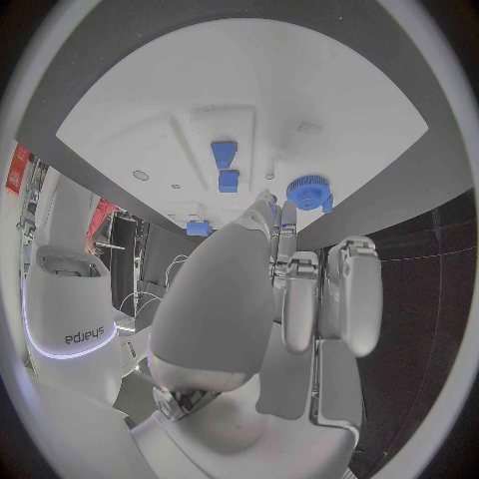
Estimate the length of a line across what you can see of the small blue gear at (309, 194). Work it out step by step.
Physical size ≈ 4.4 cm
Edge pixels: (308, 209), (311, 174)
Size in pixels = sqrt((311 - 308)^2 + (209 - 174)^2) = 35 px
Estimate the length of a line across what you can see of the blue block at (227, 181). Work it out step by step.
Physical size ≈ 2.1 cm
Edge pixels: (219, 181), (238, 181)
Size in pixels = 238 - 219 = 19 px
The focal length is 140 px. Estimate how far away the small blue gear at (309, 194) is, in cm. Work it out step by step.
Depth = focal length * physical size / size in pixels = 140 * 4.4 / 35 = 17.6 cm
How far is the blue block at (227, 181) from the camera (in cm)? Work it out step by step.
Depth = focal length * physical size / size in pixels = 140 * 2.1 / 19 = 15.5 cm
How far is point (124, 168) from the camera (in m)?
0.131
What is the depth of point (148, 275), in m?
1.253
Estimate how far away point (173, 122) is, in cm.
9.2
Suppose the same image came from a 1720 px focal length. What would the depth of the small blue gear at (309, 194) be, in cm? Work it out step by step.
Depth = focal length * physical size / size in pixels = 1720 * 4.4 / 35 = 216.2 cm
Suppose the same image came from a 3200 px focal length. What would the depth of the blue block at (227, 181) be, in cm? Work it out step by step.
Depth = focal length * physical size / size in pixels = 3200 * 2.1 / 19 = 353.7 cm
